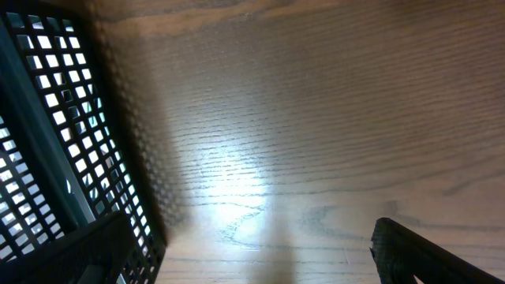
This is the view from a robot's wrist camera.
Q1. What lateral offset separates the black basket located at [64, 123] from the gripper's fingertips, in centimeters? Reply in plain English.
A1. The left/right displacement of the black basket located at [64, 123] relative to the tool tip is 12.9 cm to the left.

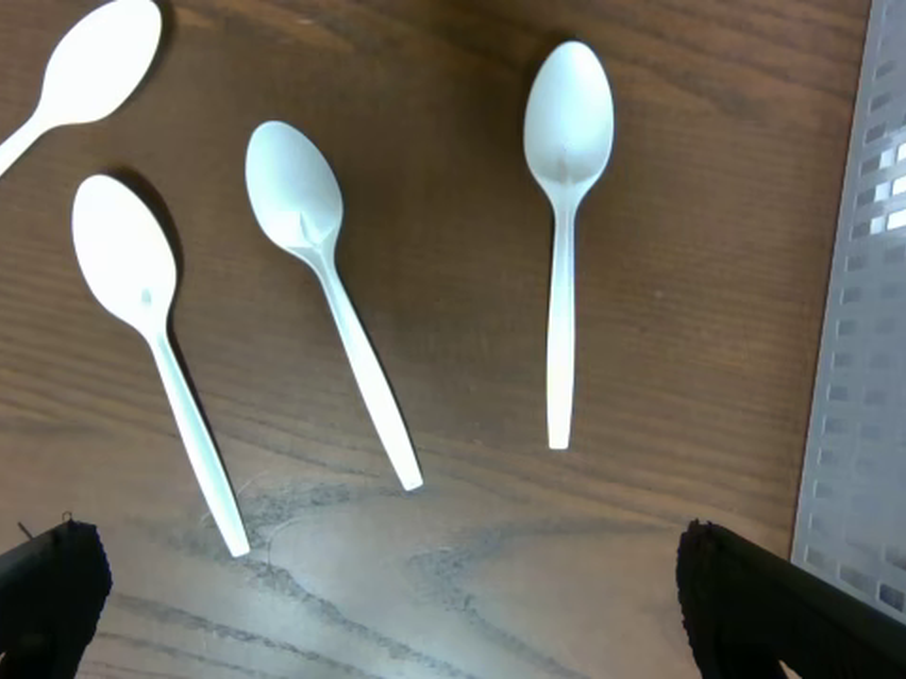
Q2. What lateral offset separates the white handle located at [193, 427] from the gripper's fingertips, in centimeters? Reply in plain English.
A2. The left/right displacement of the white handle located at [193, 427] relative to the tool tip is 8.1 cm to the left.

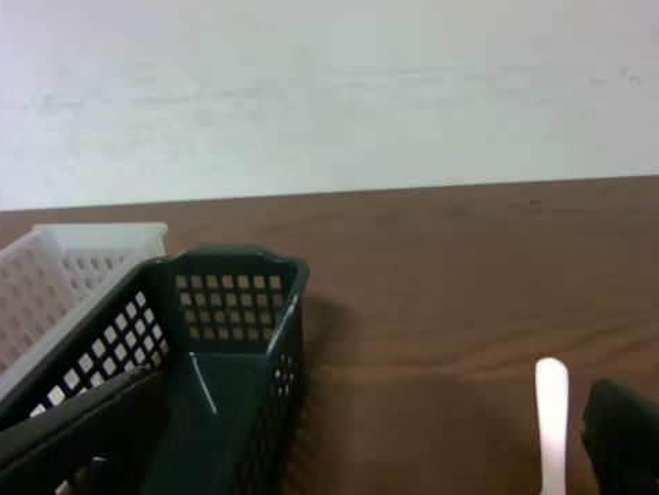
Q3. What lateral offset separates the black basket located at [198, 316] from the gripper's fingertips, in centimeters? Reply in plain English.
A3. The left/right displacement of the black basket located at [198, 316] relative to the tool tip is 13.4 cm to the left.

